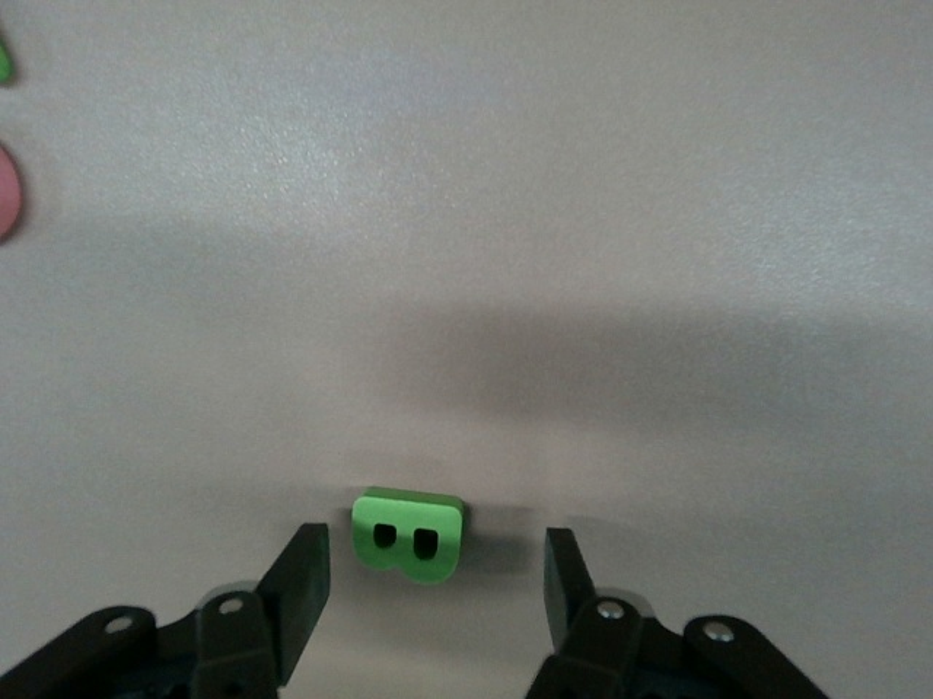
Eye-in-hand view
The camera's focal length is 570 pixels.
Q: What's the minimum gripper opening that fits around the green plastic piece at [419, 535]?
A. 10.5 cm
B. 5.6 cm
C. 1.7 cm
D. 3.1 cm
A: D
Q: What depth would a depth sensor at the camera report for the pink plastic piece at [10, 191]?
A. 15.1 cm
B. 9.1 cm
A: A
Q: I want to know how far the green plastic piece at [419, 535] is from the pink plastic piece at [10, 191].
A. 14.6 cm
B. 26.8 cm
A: A
